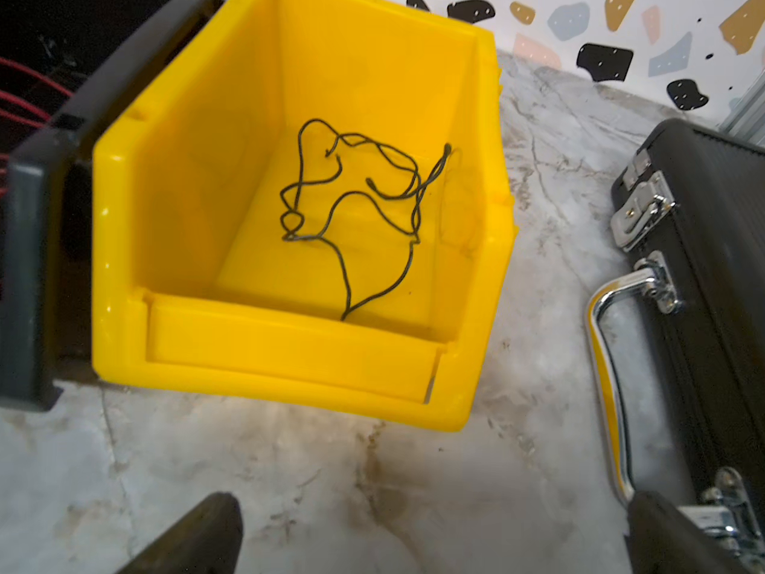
<question>to point at the yellow bin at pixel (290, 353) how must the gripper move in left right and up down</question>
<answer>4.7 cm left, 1.0 cm up</answer>
<question>Given the gripper's current pointing direction, how far ahead of the fingertips is the yellow bin at pixel (290, 353)?</question>
<answer>4.4 cm</answer>
